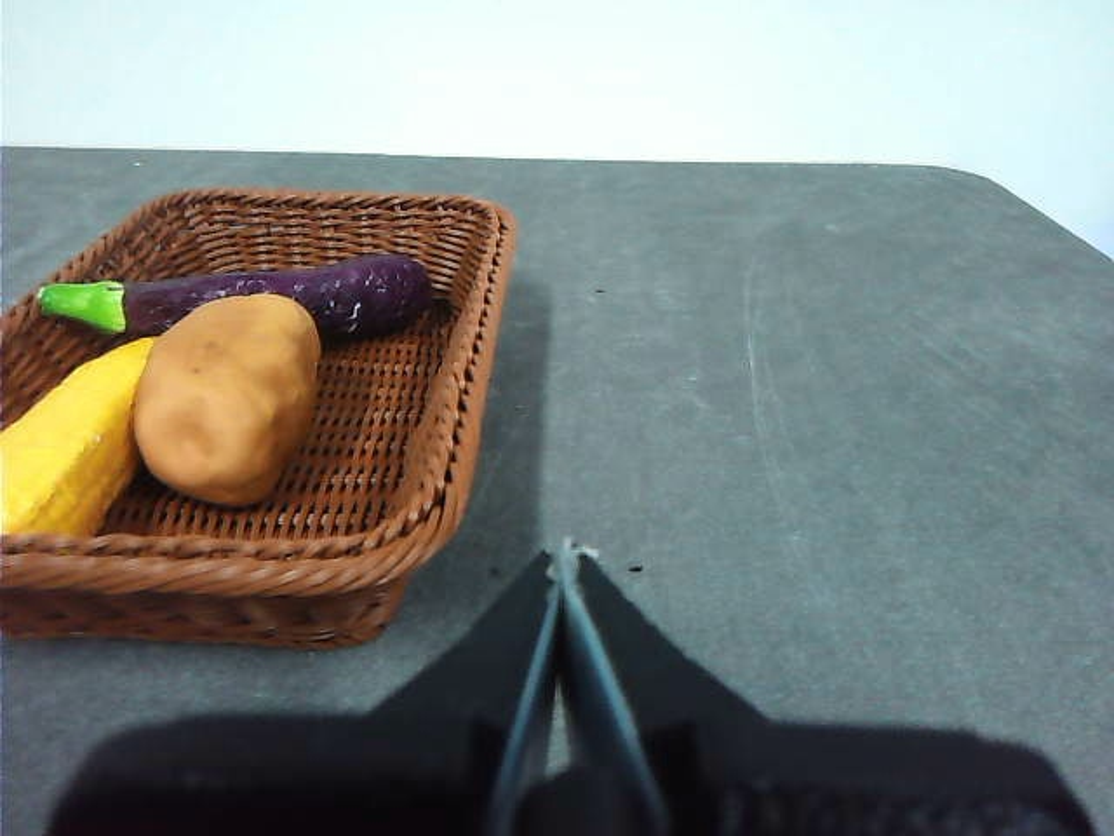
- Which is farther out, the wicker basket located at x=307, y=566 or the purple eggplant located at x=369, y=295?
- the purple eggplant
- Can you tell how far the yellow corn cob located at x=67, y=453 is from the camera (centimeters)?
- 25.4 centimeters
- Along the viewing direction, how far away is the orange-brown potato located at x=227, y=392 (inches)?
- 10.6 inches
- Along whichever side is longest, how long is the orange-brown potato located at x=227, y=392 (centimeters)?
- 8.2 centimeters
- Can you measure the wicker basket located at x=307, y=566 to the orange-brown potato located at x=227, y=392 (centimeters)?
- 9.1 centimeters
